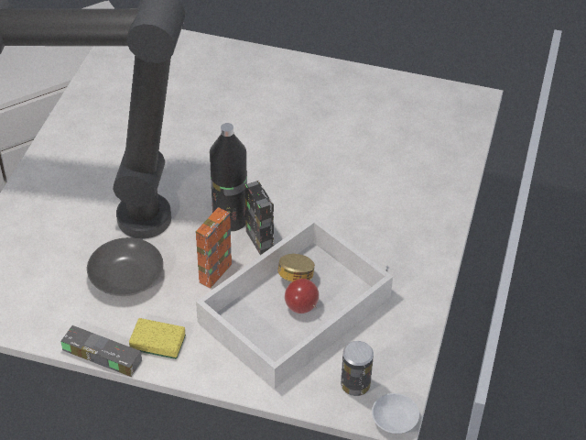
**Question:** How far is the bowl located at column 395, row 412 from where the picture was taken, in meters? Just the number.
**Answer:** 2.59

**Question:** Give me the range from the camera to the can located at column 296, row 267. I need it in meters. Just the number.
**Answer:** 2.79

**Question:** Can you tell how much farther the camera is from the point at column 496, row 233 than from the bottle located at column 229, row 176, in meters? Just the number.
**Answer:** 1.28

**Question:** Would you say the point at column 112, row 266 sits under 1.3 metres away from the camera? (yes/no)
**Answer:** No

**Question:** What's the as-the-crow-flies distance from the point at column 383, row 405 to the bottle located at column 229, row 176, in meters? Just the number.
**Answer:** 0.65

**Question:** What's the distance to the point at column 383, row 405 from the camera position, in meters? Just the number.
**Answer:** 2.60

